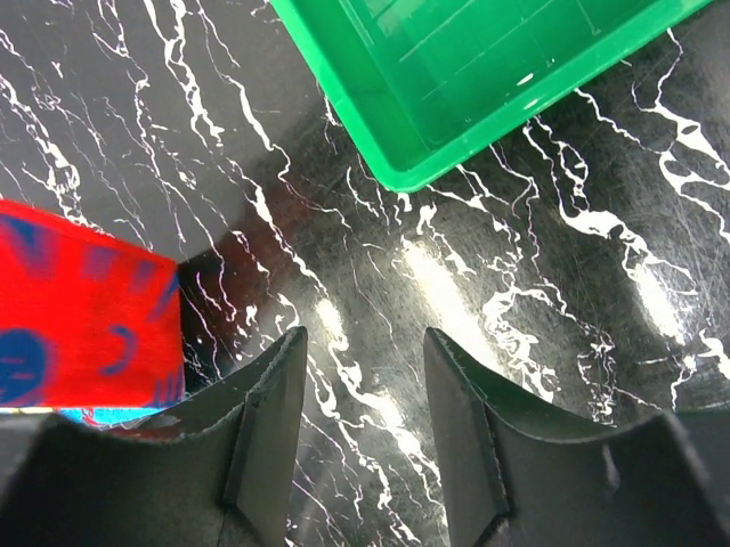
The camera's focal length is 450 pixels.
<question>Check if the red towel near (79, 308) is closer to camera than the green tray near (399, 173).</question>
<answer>no</answer>
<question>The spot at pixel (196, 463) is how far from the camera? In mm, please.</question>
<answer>56 millimeters</answer>
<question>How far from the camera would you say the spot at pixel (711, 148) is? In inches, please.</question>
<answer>9.0 inches</answer>
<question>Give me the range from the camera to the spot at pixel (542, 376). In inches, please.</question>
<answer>12.0 inches</answer>
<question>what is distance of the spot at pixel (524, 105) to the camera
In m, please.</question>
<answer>0.200 meters</answer>
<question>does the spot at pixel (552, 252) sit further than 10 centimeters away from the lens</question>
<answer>yes</answer>
